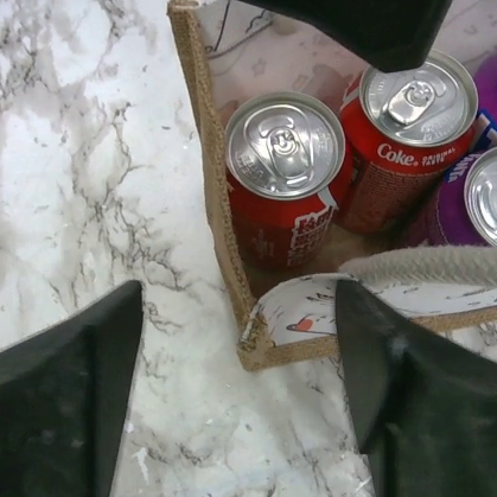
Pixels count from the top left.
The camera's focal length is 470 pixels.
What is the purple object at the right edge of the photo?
It is a purple Fanta drink can.
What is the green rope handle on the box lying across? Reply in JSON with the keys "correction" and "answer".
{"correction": "The rope handle is not green; it is off-white.", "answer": "It lies across the edge of the container near the purple can."}
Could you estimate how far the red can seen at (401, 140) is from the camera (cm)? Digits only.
20.5
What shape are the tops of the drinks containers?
Round, like flat discs.
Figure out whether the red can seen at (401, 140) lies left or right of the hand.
right
